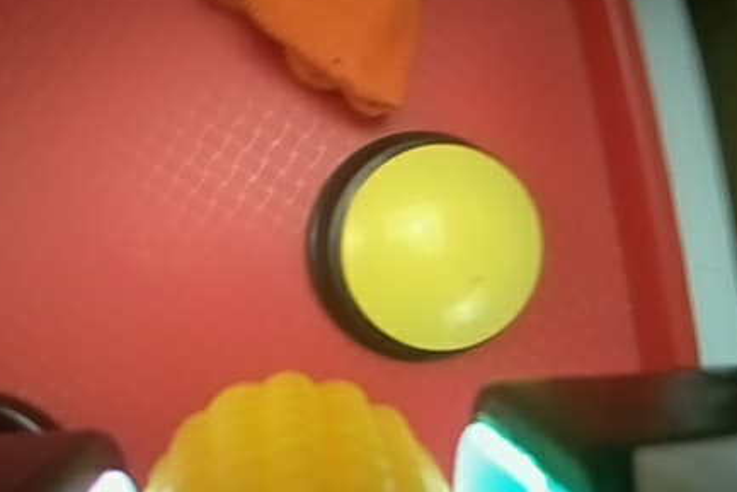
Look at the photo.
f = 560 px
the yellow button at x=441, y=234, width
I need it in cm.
Best guess: 6.9 cm.
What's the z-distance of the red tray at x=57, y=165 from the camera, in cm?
Approximately 21.4 cm.
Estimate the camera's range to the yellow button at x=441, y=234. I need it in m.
Roughly 0.185 m.
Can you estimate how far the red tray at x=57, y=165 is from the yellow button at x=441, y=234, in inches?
About 5.7 in apart.
